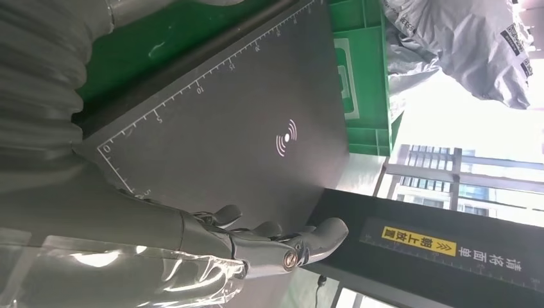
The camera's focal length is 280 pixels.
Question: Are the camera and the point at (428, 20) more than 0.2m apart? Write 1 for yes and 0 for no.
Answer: 1

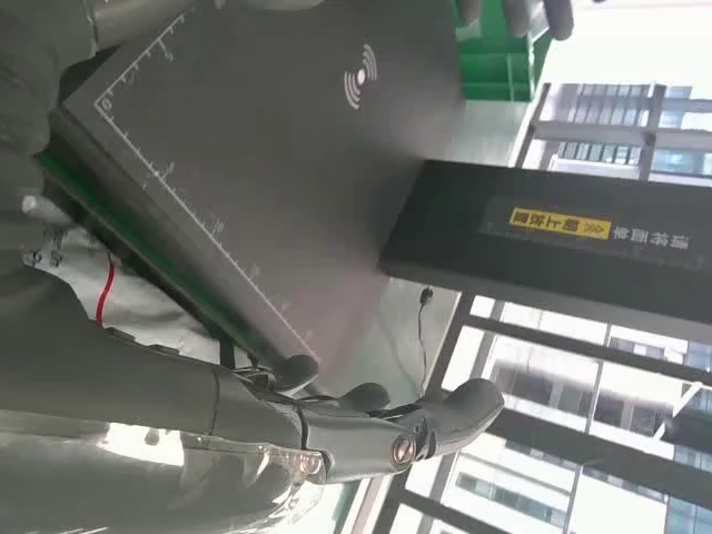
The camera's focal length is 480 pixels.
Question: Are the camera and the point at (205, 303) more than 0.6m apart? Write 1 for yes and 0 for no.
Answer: 0

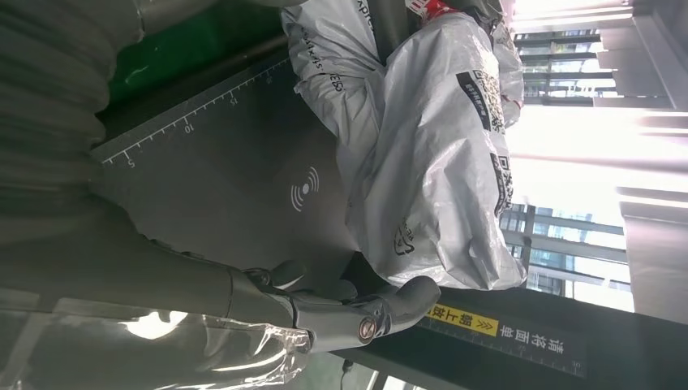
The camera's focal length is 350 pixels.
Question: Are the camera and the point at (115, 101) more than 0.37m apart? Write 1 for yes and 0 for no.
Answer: 0

